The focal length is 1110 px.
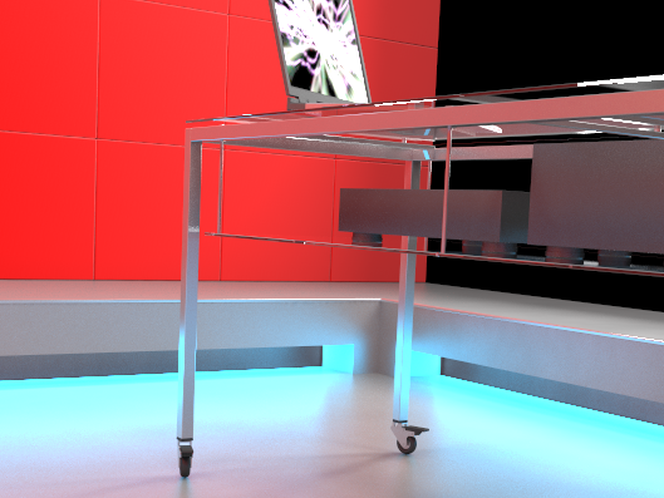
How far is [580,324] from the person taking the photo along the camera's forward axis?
3121 millimetres

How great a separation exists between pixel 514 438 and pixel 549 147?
130 cm

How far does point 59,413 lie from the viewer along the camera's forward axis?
110 inches

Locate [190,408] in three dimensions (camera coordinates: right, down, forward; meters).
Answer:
(-0.28, 0.31, 2.18)

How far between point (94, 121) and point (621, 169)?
9.40 ft

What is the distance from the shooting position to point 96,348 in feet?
10.5

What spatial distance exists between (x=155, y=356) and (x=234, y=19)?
4.70 feet

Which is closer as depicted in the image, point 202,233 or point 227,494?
point 227,494

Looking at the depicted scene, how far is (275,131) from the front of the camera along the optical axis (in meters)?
1.88

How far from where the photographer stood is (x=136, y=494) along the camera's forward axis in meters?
2.02

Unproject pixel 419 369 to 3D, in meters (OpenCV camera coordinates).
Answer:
(0.30, 0.40, 3.71)

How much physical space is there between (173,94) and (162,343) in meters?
1.20

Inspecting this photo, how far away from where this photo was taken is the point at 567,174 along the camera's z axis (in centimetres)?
152

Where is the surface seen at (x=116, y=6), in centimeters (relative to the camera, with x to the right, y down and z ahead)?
(-75, -85, 403)

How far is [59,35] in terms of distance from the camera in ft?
12.9

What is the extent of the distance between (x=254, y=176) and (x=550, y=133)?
2494mm

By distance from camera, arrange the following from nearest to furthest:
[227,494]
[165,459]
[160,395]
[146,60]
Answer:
1. [227,494]
2. [165,459]
3. [160,395]
4. [146,60]

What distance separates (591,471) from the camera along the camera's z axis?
2.36 m

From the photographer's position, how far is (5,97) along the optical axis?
3840 mm

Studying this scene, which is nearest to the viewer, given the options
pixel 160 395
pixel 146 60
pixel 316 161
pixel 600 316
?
pixel 160 395

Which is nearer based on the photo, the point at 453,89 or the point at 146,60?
the point at 146,60

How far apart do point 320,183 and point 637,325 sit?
1713mm

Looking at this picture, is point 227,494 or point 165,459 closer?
point 227,494
